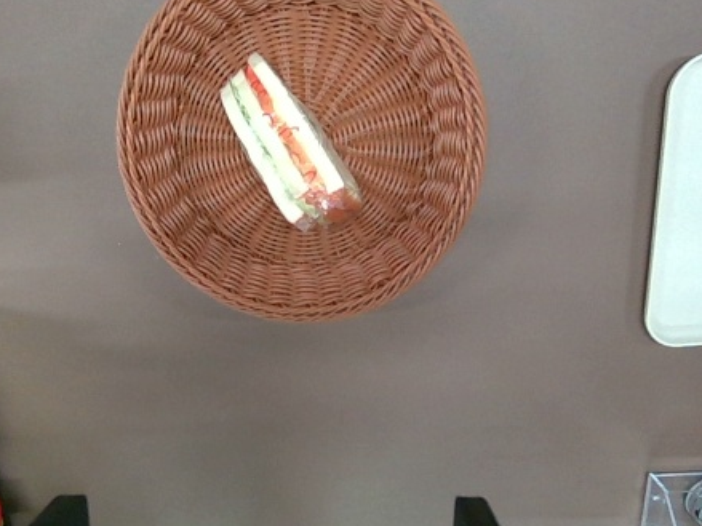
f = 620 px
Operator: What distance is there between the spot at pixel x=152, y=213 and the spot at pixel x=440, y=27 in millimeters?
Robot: 268 mm
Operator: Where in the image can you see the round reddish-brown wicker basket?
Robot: x=175, y=219
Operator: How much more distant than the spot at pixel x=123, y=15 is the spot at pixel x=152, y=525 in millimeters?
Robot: 139 mm
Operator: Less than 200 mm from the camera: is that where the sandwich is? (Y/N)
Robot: N
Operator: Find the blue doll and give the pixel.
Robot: The camera can't see the blue doll from here.
